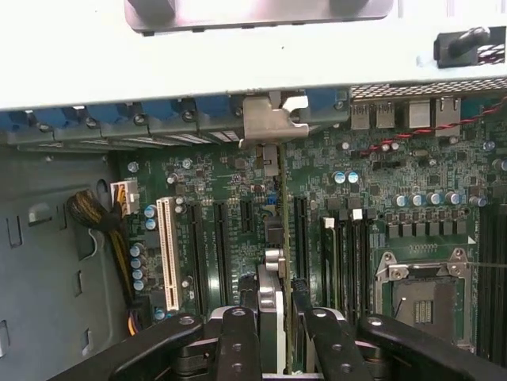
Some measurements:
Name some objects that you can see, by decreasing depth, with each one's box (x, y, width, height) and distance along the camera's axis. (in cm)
- red wire: [361, 96, 146, 60], 22.6 cm
- black cable bundle: [67, 190, 67, 116], 17.3 cm

